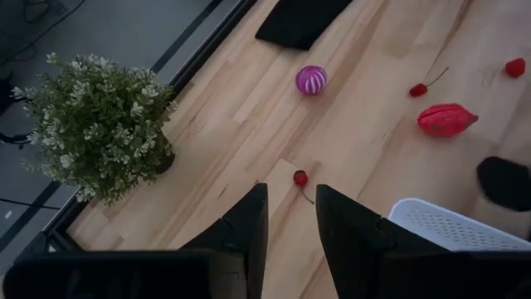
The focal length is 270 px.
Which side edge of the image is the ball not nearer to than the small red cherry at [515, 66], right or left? Right.
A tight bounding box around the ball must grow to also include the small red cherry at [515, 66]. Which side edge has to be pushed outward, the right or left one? Right.
